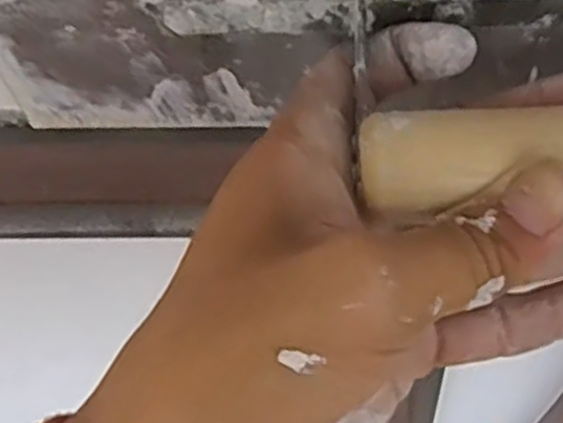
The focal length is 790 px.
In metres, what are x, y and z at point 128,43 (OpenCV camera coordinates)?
(-0.045, -0.051, 0.242)

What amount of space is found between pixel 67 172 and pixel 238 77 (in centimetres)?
11.3

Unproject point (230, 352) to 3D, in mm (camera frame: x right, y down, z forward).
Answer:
(-9, 27, 155)

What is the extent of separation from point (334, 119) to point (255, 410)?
0.077 metres

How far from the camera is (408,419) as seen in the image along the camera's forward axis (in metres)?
2.115

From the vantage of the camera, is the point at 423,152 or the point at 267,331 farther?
the point at 423,152

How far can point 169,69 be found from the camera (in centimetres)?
25.1

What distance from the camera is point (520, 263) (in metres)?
0.172

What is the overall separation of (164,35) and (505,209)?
118 millimetres

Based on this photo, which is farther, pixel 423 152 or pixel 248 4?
pixel 248 4

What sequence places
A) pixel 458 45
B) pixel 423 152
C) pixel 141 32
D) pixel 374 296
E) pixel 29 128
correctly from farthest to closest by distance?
1. pixel 29 128
2. pixel 141 32
3. pixel 458 45
4. pixel 423 152
5. pixel 374 296

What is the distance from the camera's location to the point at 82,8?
0.230m

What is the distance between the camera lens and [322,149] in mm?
187

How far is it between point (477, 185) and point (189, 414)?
0.081 meters

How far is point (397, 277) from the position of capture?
15.6 centimetres

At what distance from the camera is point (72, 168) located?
1.085ft

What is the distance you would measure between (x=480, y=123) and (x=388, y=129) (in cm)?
2.2

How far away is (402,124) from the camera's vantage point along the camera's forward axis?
0.185 meters

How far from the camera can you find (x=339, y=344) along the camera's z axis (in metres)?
0.152

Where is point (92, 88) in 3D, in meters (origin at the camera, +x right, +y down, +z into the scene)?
(-0.061, -0.040, 0.265)

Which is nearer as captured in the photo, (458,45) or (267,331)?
(267,331)

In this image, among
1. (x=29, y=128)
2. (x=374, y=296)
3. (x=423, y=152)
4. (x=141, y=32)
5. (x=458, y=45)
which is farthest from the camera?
(x=29, y=128)
